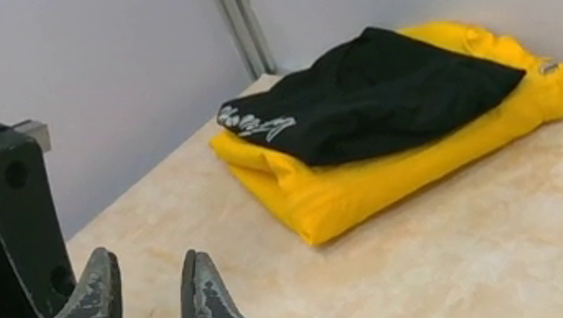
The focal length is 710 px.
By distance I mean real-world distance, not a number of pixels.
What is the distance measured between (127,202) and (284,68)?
31.9 centimetres

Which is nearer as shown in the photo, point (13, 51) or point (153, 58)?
point (13, 51)

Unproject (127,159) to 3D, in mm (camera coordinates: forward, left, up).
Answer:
(908, 202, -1)

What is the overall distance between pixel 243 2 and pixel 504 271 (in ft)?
1.864

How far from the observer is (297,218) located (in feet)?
2.043

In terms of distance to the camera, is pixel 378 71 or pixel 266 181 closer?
pixel 266 181

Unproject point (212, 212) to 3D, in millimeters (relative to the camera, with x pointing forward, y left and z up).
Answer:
(751, 75, -57)

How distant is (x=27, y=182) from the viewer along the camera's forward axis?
0.189m

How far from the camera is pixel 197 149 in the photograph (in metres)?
0.880

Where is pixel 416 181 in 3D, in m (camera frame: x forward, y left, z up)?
(0.634, -0.113, -0.019)

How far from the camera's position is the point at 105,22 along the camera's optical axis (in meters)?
0.861

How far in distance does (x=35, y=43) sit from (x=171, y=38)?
0.195m

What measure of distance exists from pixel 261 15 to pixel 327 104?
33.6 centimetres

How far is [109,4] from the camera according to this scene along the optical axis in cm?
86.0

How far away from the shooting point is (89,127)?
864 millimetres

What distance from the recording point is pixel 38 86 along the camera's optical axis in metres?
0.809

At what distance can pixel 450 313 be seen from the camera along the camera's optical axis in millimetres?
531

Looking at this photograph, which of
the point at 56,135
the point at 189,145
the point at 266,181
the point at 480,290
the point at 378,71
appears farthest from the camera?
the point at 189,145

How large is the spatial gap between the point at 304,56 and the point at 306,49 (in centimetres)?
1.0

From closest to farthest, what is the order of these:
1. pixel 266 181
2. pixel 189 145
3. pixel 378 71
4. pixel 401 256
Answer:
1. pixel 401 256
2. pixel 266 181
3. pixel 378 71
4. pixel 189 145

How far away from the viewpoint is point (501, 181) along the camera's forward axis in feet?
2.082

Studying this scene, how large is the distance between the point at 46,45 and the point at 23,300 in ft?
2.236

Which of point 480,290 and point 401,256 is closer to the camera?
point 480,290
